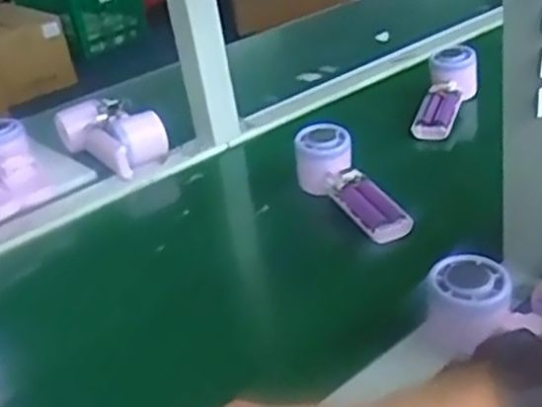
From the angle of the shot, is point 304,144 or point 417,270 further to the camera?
point 417,270

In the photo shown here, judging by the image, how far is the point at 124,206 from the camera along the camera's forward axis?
0.83 m

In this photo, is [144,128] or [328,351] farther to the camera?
[328,351]

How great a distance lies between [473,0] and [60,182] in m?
0.80

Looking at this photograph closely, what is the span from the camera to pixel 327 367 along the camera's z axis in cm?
96.1

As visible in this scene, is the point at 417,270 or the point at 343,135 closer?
the point at 343,135

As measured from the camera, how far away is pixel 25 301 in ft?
2.62

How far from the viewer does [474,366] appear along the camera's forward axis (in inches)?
12.07

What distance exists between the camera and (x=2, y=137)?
85.4cm

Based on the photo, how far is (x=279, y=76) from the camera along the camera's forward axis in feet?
4.74

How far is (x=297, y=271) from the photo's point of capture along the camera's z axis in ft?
3.11

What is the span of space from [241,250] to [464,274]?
1.445ft

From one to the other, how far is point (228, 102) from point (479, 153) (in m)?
0.30

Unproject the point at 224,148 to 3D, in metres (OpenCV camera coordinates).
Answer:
(-0.054, -0.064, 0.883)

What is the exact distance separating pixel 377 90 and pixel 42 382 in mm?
546

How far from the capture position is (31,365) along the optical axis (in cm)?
80.8

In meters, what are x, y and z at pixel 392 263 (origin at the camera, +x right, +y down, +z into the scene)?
(0.145, 0.071, 0.898)

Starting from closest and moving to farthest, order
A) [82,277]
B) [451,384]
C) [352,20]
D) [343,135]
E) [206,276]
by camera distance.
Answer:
[451,384]
[343,135]
[82,277]
[206,276]
[352,20]

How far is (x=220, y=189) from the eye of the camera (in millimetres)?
894

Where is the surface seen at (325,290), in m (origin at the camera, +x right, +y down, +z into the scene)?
(0.068, 0.110, 0.950)

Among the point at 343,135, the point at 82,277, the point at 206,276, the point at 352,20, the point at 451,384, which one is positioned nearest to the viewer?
the point at 451,384

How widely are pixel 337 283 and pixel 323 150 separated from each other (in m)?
0.26

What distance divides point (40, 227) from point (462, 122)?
0.49 meters
